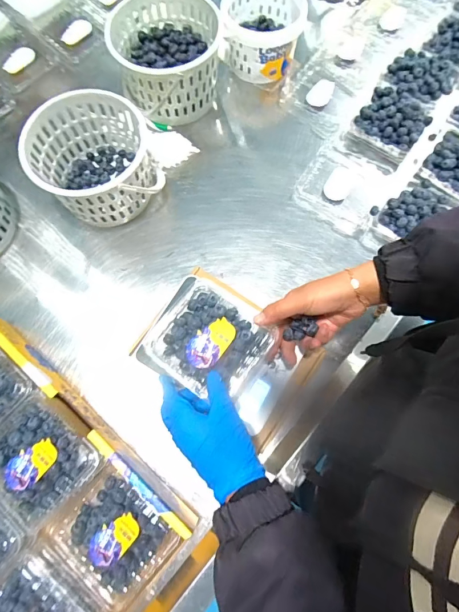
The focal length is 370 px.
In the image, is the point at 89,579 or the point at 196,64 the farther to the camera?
the point at 196,64

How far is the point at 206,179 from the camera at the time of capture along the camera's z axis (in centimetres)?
63.6

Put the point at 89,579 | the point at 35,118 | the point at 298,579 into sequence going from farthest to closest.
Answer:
the point at 35,118
the point at 89,579
the point at 298,579

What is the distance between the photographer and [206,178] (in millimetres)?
637

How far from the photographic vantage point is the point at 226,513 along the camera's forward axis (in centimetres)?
31.7

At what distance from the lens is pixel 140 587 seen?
437mm

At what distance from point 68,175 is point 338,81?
1.685 feet

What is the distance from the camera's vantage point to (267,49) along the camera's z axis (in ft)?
2.056

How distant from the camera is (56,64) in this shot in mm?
737

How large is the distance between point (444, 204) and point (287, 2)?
0.463 meters

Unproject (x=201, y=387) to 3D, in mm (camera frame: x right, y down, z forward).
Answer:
(-31, 93, 426)

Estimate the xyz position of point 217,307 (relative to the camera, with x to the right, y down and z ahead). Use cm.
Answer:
(-1.5, 0.2, 44.6)

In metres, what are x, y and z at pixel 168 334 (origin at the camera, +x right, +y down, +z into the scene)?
(-0.075, 0.034, 0.457)

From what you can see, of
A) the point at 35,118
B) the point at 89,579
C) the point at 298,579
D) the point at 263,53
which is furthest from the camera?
the point at 263,53

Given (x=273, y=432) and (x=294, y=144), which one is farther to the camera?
(x=294, y=144)

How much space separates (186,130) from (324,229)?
0.999 ft

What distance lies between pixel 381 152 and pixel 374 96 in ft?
0.344

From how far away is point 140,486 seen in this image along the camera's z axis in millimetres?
425

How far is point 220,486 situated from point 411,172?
0.557 metres

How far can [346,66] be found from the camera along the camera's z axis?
69.2cm

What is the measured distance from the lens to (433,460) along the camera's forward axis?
0.187m

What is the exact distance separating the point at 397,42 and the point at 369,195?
0.328 metres

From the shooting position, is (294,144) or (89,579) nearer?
(89,579)
